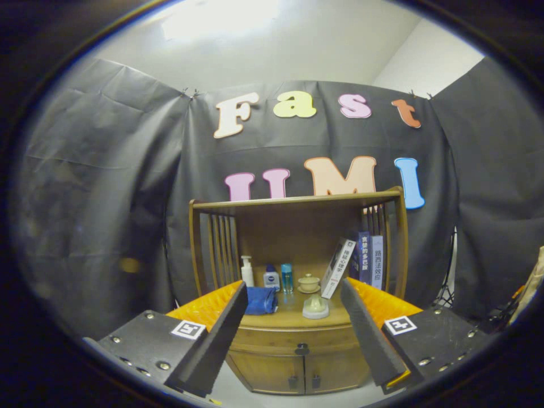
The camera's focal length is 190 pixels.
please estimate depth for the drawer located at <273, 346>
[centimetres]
36.4
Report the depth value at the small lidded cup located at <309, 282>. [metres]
0.605
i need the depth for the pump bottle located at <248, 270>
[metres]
0.672
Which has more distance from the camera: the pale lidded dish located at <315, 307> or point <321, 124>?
point <321, 124>
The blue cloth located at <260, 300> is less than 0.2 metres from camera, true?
no
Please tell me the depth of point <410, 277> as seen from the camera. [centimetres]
68.0
